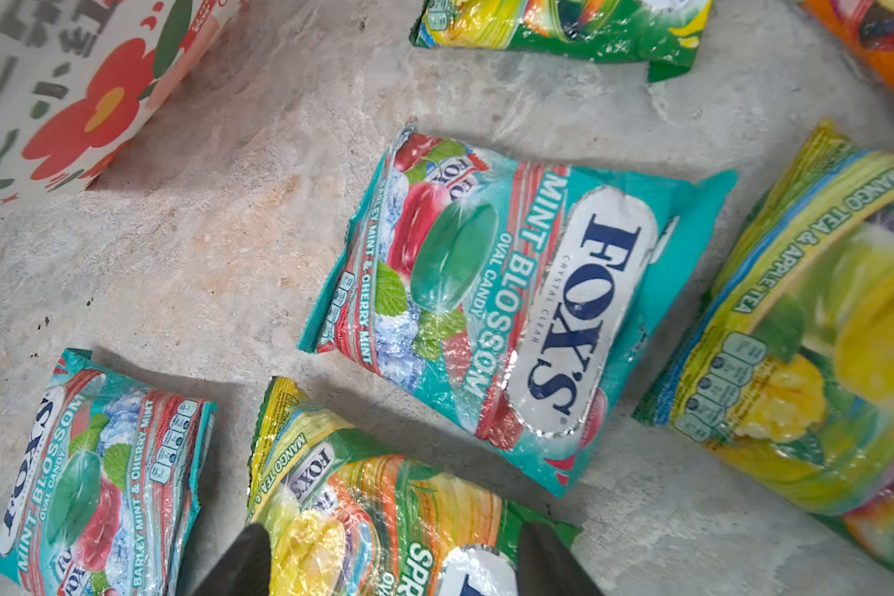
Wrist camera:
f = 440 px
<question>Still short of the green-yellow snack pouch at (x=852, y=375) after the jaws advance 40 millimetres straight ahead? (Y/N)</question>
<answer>Y</answer>
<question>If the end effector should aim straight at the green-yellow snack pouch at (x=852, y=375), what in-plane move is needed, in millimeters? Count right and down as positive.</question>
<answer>[152, -2]</answer>
